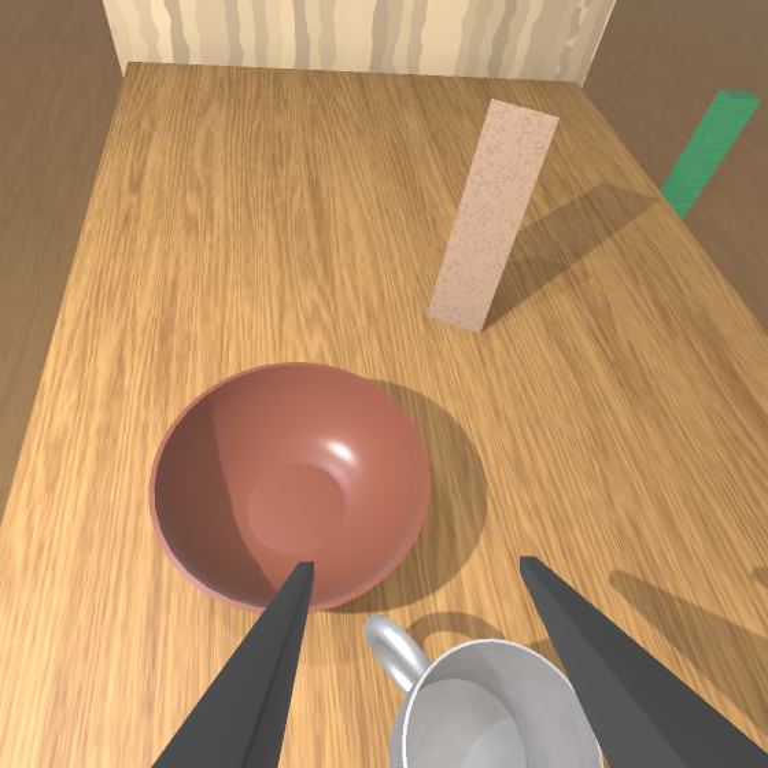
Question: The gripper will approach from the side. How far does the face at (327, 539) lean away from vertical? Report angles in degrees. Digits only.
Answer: 87

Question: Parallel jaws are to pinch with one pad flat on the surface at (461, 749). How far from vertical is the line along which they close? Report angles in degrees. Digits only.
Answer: 0

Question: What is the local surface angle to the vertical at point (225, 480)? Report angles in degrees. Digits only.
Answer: 53

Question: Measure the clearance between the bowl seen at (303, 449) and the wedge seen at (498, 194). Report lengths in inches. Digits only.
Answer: 5.5

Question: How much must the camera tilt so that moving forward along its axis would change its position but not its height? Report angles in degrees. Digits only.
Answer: 53

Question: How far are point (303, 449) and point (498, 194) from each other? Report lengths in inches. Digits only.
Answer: 9.5

